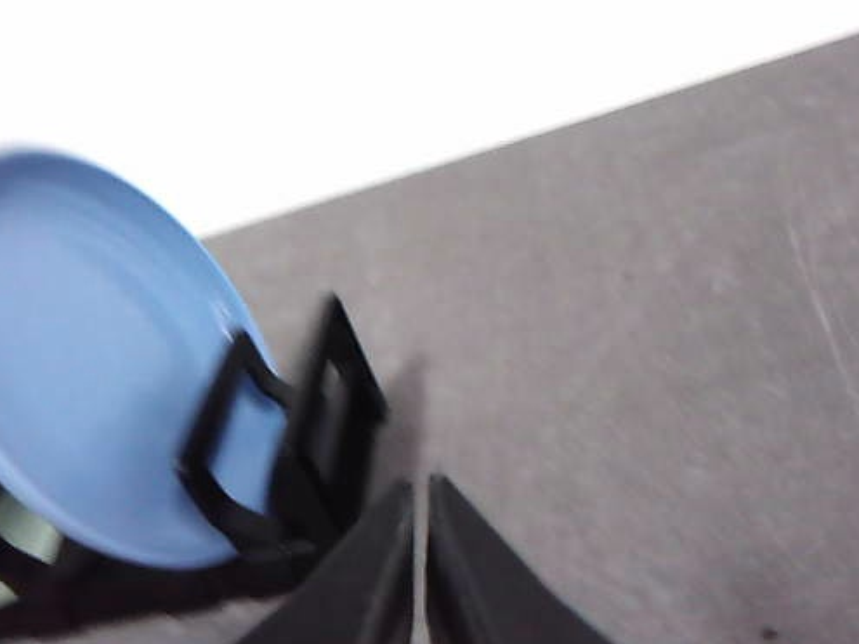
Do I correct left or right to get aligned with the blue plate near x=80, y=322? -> Left, no doubt.
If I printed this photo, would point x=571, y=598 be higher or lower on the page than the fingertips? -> Point x=571, y=598 is lower in the photo.
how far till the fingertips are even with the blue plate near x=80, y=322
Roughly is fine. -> I'd say 9 in.
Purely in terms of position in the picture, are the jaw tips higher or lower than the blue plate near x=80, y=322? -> In the picture, the jaw tips appear lower than the blue plate near x=80, y=322.
